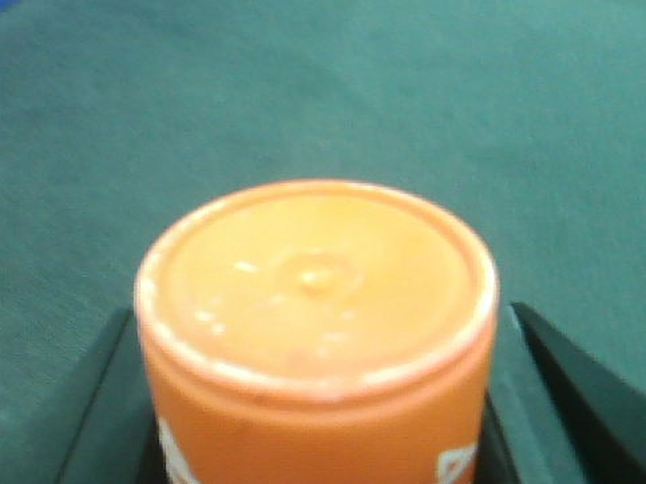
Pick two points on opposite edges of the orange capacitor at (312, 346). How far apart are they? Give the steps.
Actual size ≈ 3.9 cm
Opposite edges: (142, 346), (492, 346)
Apparent size = 492 − 142 = 350 px
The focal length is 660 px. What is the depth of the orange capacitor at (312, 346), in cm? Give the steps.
Distance from the camera = focal length × actual size ÷ apparent size = 660 × 3.9 ÷ 350 = 7.4 cm
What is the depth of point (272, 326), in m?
0.074
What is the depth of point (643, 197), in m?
0.393
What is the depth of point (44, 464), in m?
0.079
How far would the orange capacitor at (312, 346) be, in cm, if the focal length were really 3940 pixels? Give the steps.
Distance from the camera = focal length × actual size ÷ apparent size = 3940 × 3.9 ÷ 350 = 43.9 cm
